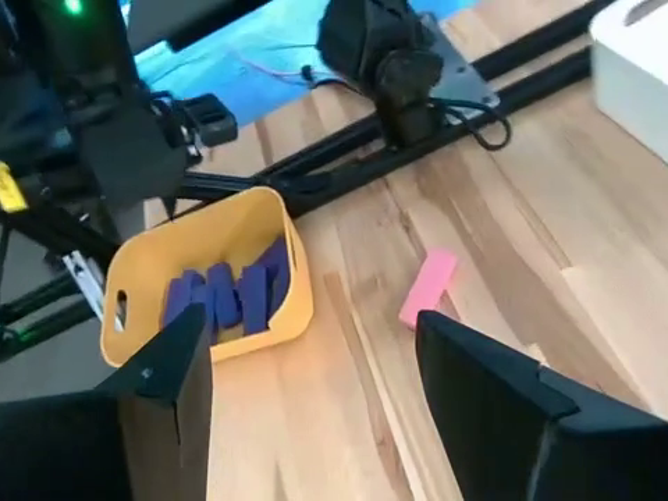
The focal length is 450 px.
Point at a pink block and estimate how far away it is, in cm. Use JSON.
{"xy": [439, 266], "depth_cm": 40.4}
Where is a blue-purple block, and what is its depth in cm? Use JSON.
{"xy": [221, 284], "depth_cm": 48.3}
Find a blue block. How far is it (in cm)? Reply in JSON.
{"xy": [253, 280], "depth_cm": 46.7}
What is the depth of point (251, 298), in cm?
45.9
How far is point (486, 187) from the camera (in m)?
0.433
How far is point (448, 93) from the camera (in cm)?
47.2
